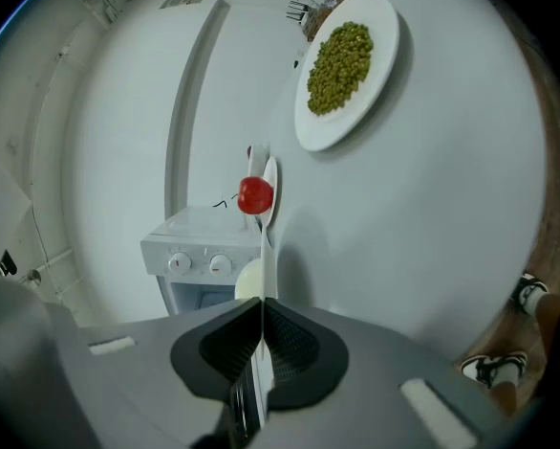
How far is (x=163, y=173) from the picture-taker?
969 mm

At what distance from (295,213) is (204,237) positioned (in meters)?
0.187

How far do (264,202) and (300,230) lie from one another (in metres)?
0.135

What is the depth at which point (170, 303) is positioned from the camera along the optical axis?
28.0 centimetres

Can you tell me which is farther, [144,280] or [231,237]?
[144,280]

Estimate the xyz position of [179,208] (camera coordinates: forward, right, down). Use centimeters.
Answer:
(120.7, -97.2, -16.4)

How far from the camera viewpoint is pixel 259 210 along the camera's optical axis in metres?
0.289

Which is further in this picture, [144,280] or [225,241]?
[144,280]

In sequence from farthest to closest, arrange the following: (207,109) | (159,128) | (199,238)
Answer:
(207,109) → (159,128) → (199,238)

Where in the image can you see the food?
(340, 70)

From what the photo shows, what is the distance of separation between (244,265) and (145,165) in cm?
137.6

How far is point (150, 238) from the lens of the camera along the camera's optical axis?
0.206 m

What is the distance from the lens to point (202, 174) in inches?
46.68

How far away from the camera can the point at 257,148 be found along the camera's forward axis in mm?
355

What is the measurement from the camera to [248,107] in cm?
110.7

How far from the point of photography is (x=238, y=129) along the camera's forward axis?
3.775ft

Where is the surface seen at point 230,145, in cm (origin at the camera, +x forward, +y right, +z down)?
(117.5, -43.8, -72.6)

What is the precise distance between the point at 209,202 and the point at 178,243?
119.0 cm
